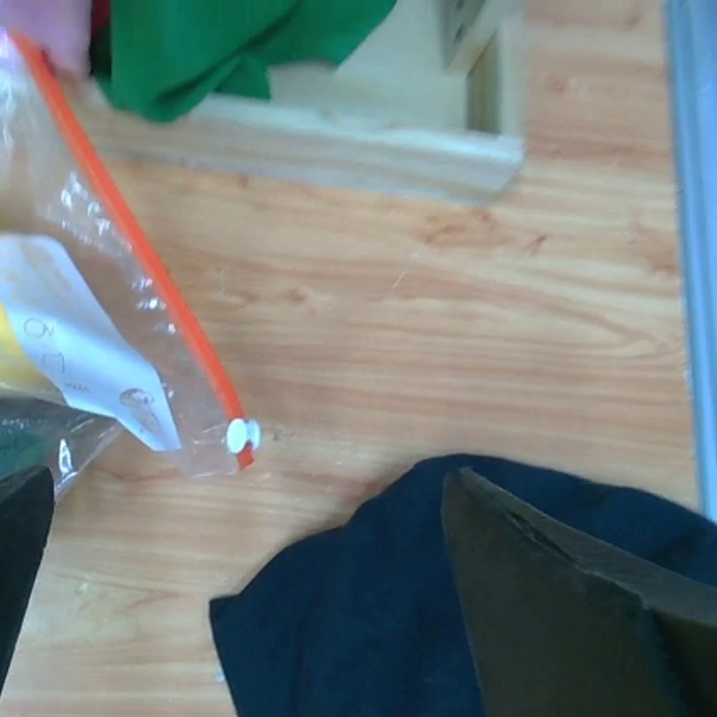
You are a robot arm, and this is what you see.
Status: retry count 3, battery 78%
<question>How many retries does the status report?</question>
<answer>The status reports 3 retries.</answer>
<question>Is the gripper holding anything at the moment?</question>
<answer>No, it doesn't appear to be.</answer>
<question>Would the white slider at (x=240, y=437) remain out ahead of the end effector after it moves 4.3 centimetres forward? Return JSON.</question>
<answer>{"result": true}</answer>
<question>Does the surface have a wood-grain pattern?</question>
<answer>Yes, it does.</answer>
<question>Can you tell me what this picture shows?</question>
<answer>A wood-grain surface seen from above, with a clear zip bag on the left, dark navy fabric at the bottom, and green fabric by a pale wooden tray or frame at the top.</answer>
